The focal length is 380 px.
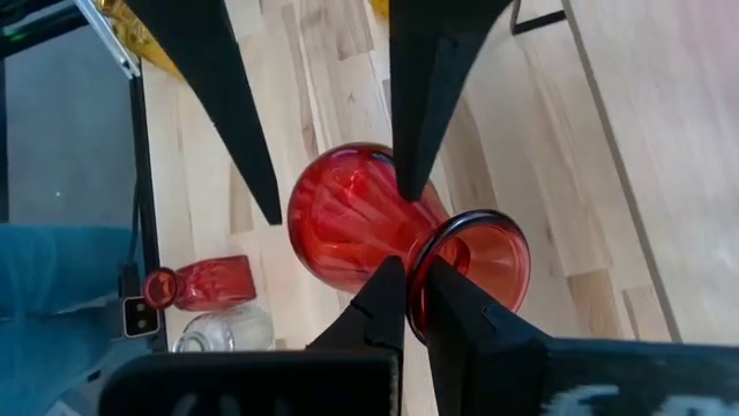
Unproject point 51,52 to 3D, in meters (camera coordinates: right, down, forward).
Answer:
(-1.499, -0.717, 1.711)

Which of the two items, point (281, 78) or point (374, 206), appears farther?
point (281, 78)

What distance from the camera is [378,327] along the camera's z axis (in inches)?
2.54

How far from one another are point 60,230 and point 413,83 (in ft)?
2.88

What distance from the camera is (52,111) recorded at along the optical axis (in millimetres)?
1660

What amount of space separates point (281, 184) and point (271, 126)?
0.07 m

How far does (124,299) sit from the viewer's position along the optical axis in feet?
1.32

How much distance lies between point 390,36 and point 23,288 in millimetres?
794

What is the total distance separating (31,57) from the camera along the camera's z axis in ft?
5.69

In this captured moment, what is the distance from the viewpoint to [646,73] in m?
0.23

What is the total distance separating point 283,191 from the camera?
17.06 inches

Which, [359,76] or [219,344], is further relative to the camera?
[359,76]

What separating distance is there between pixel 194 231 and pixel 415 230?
40.0cm

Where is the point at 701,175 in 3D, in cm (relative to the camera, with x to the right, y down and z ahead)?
(18.7, -1.9, 21.4)

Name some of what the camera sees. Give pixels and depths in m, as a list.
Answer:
- vase lip (479,250): 0.114 m

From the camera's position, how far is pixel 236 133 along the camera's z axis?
9.4cm

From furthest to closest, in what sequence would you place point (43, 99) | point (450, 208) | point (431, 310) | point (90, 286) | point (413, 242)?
1. point (43, 99)
2. point (90, 286)
3. point (450, 208)
4. point (413, 242)
5. point (431, 310)

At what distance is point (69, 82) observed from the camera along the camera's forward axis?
1661 mm
